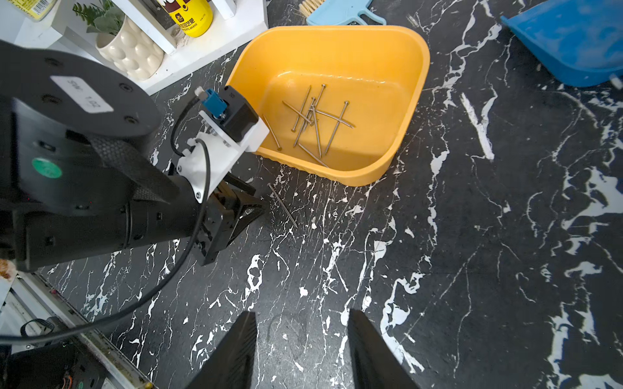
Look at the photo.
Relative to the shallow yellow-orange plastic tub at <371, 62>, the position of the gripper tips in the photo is lower.
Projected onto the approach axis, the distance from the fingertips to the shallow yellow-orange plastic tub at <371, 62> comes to 25 cm.
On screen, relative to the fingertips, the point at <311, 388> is lower.
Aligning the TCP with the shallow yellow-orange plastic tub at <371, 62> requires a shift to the right.
